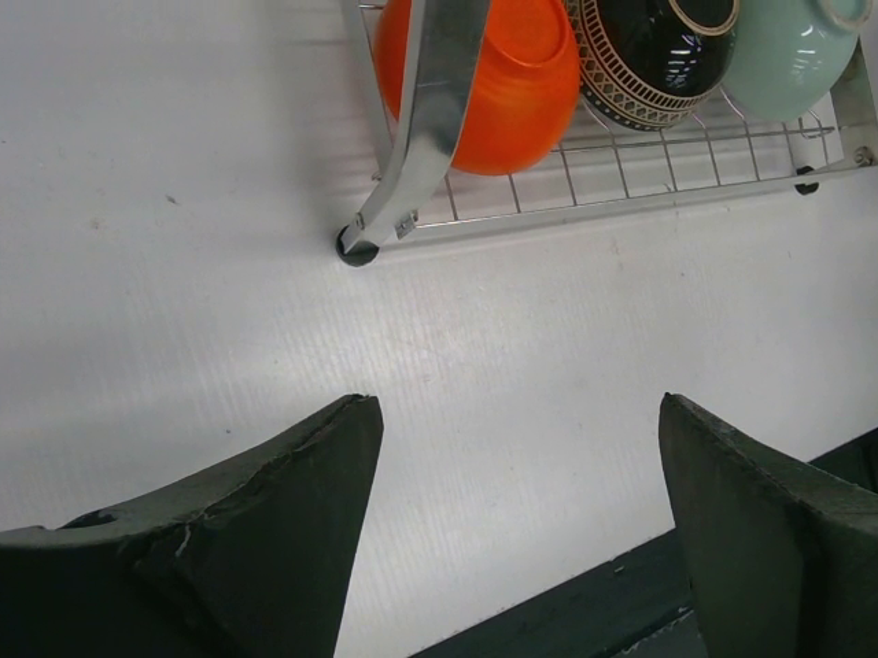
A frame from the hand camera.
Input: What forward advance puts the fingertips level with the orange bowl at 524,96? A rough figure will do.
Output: approximately 7 in
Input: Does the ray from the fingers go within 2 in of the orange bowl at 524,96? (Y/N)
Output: Y
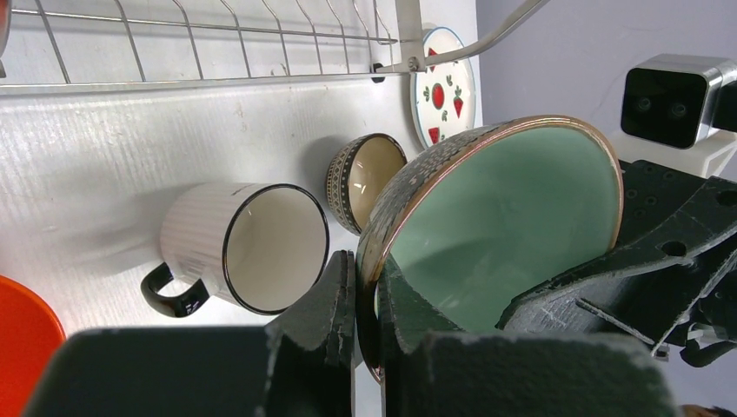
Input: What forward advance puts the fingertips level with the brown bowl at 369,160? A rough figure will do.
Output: approximately 9 in
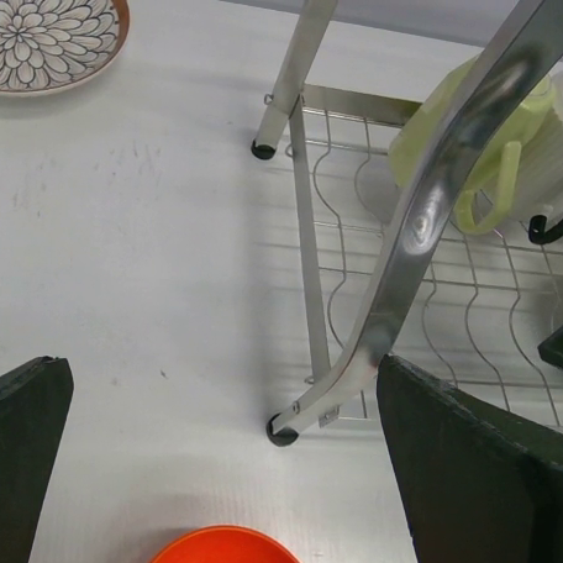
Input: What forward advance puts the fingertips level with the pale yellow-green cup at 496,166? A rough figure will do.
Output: approximately 10 in
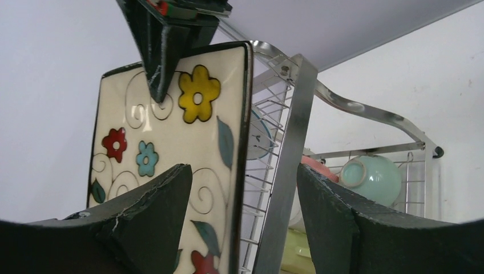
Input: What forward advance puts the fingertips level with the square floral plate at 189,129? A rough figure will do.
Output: approximately 2 in
